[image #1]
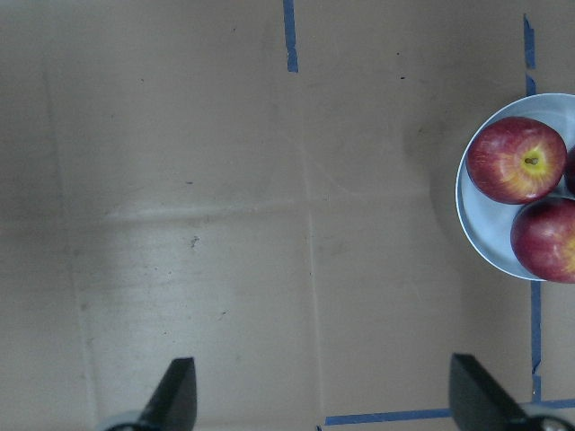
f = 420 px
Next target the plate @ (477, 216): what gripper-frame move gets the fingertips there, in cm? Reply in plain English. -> 17.4 cm right, 2.8 cm up and 26.1 cm forward.
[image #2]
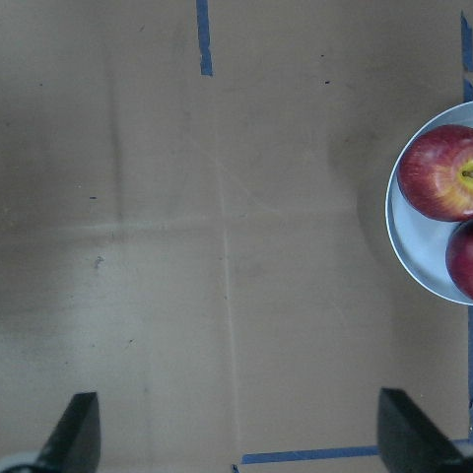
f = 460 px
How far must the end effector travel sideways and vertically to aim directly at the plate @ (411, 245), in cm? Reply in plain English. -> I'd say 17.7 cm right and 2.1 cm up.
